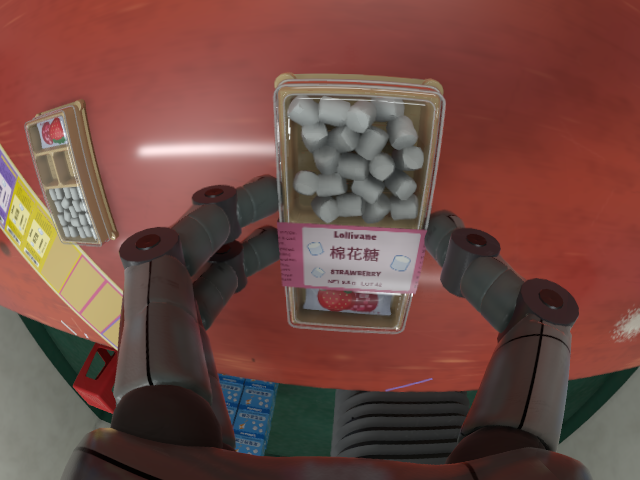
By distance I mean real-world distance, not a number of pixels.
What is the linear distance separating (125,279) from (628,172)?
0.980 feet

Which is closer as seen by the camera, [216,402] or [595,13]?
[216,402]

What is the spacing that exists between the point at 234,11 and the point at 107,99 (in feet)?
0.35

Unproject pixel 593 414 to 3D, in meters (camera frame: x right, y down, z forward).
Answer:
(2.092, 1.334, 1.531)

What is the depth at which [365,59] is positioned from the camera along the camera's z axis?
0.493 feet

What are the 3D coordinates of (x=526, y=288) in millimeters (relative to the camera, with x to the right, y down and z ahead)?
(58, 14, 76)

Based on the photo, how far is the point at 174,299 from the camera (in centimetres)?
6.1

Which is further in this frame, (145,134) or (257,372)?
(257,372)

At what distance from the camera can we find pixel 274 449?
221.6 centimetres

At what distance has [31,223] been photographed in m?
0.23

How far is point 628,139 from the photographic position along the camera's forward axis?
143 millimetres

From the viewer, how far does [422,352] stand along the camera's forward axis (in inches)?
10.46

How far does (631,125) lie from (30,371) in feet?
9.86

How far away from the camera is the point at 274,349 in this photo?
280 millimetres

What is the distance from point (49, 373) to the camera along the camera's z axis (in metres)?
1.76

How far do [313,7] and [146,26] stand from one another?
4.05 inches

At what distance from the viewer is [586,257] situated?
0.20m

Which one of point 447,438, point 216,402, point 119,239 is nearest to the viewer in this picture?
point 216,402

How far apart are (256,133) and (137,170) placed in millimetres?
95

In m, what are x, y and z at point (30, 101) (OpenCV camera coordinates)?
(-0.240, -0.115, 0.168)

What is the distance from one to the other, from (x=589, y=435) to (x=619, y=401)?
0.42 metres

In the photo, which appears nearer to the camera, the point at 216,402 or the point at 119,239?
the point at 216,402

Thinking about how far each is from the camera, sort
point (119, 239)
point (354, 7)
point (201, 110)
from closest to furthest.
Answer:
point (354, 7)
point (201, 110)
point (119, 239)
